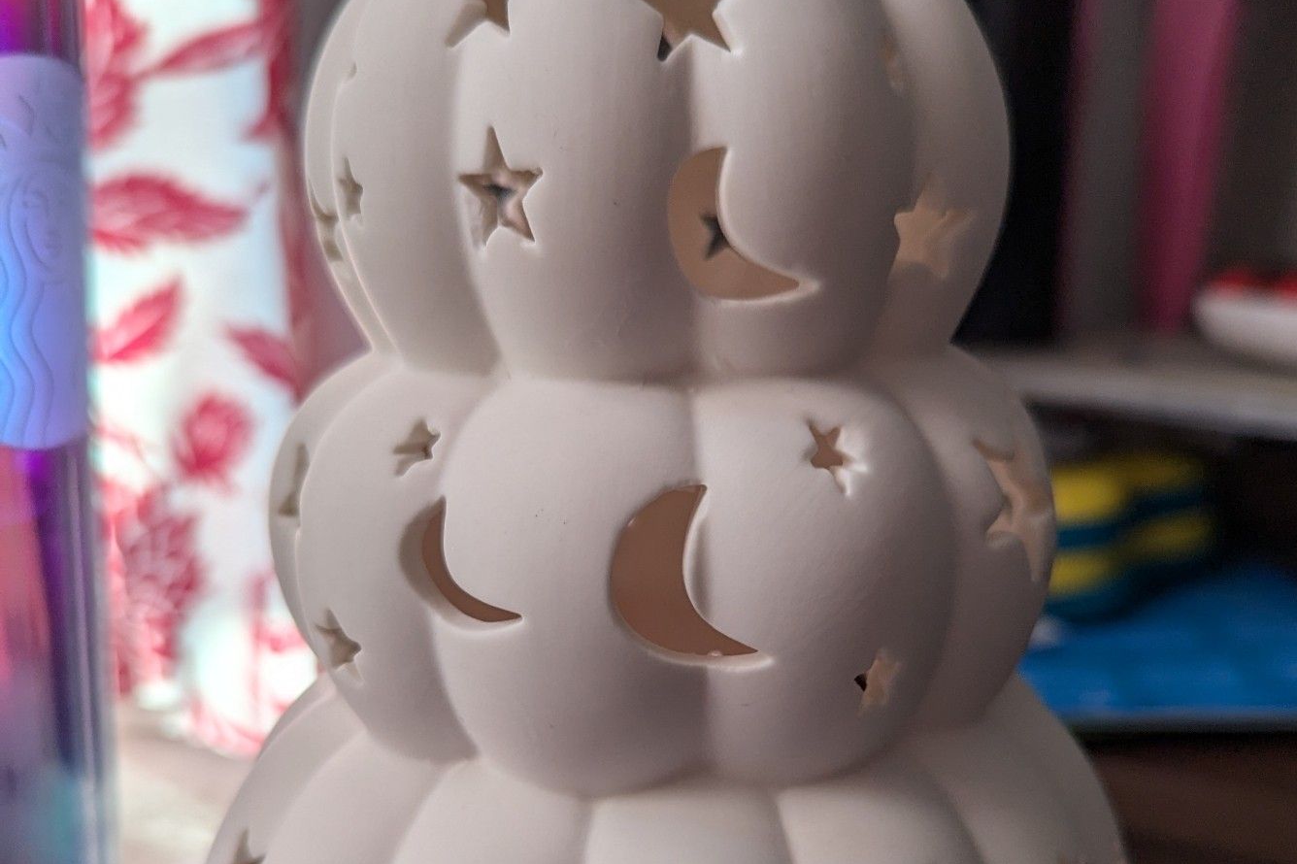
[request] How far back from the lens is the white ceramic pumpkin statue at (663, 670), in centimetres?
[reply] approx. 25.0 cm
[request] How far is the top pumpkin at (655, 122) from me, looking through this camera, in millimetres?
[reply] approx. 241 mm
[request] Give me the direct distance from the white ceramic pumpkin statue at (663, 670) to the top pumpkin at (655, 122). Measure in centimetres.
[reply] approx. 6.7 cm
